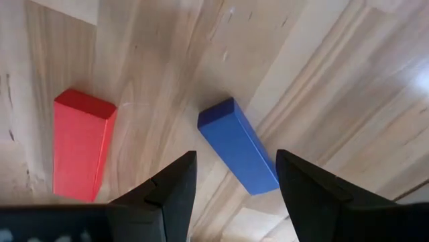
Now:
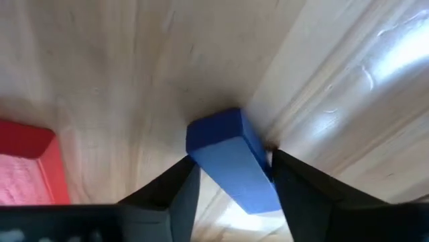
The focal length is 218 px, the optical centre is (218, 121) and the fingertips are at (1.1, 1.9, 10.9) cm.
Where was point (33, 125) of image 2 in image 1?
[103, 99]
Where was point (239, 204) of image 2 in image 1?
[245, 186]
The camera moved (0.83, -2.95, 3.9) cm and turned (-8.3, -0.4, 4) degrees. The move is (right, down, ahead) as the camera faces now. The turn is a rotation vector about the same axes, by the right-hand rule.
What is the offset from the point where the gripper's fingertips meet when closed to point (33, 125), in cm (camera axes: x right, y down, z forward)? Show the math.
In image 1: (103, 99)
Lens distortion: small
Without the rotation = (103, 99) rotated by (8.3, 0.4, -4) degrees = (100, 75)
Parallax in x = 100 - 33 = 67 px
Pixels from centre = 100 - 218 = -118 px
Depth = (focal length * move right - pixels from centre * move ahead) / parallax = (218 * 0.83 - (-118) * 3.9) / 67 = (180.94 - (-460.2)) / 67 = 641.14 / 67 = 9.6 cm
Right of the camera ~ -8.3 cm
Down from the camera ~ 0.2 cm
Offset = (right, down, depth) - fingertips = (-8.3, 0.2, 9.6) - (1.1, 1.9, 10.9) = (-9.4, -1.7, -1.3) cm
Between the fingers? no
